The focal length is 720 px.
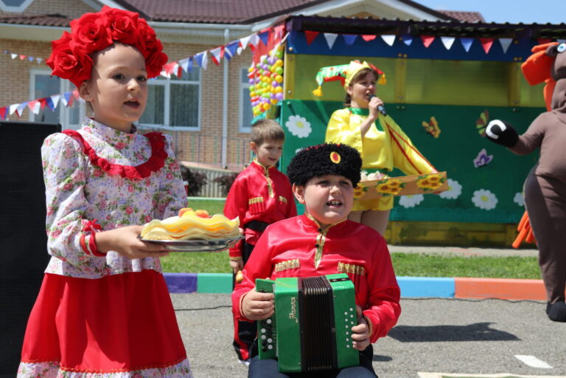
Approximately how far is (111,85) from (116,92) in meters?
0.04

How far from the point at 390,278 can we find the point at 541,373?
194 centimetres

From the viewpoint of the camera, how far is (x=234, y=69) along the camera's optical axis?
19.6 metres

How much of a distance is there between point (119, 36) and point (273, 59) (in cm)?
719

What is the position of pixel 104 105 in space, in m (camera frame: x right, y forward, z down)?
(-0.70, 2.84, -0.33)

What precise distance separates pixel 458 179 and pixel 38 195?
24.6ft

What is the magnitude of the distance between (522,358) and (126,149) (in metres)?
3.19

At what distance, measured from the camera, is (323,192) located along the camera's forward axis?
3068mm

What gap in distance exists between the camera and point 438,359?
4.77m

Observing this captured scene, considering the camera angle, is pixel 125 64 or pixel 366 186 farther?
pixel 366 186

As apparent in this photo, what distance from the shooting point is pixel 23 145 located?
359 centimetres

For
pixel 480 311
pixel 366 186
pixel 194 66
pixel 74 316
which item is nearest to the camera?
pixel 74 316

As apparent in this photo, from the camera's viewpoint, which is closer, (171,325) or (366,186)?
(171,325)

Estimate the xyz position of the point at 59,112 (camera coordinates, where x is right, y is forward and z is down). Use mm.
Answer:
(-6206, 20062, -2116)

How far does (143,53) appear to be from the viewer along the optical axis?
2.89m

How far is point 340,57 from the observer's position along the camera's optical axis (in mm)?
9633

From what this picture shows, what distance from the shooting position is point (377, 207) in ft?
17.1

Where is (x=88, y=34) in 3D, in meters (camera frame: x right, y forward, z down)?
(-0.76, 2.81, -0.60)

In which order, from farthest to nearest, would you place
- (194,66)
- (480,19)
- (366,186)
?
(480,19), (194,66), (366,186)

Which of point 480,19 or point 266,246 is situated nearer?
point 266,246

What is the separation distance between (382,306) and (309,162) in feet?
2.24

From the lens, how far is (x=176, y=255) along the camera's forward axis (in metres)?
8.91

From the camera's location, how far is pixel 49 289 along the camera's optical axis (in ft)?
9.07
